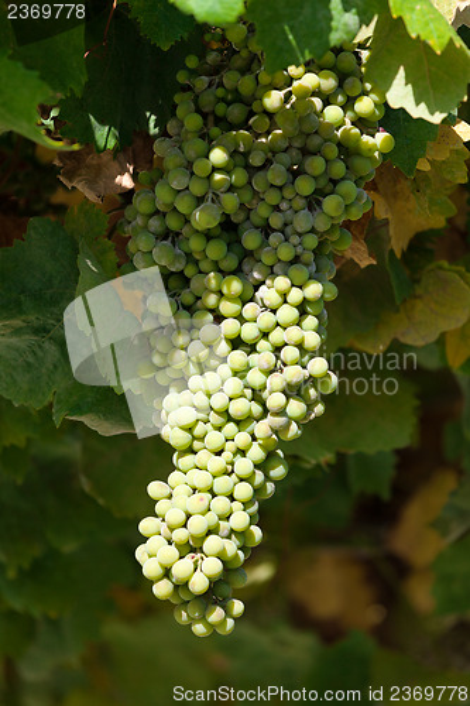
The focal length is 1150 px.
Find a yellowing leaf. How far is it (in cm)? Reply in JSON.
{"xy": [421, 189], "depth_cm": 58.1}
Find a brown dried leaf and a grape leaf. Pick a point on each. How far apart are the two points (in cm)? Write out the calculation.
Brown dried leaf: pixel (105, 168), depth ≈ 54.9 cm
Grape leaf: pixel (123, 86), depth ≈ 54.3 cm
Gap across the image ≈ 3.9 cm
Depth gap = 54.9 − 54.3 = 0.6 cm
Distance = √(gap across the image² + depth gap²) = √(3.9² + 0.6²) = 3.9 cm
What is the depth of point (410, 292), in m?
0.639
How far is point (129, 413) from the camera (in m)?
0.559
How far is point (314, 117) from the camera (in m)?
0.498
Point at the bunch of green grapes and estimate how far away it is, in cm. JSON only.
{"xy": [244, 294], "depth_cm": 51.0}
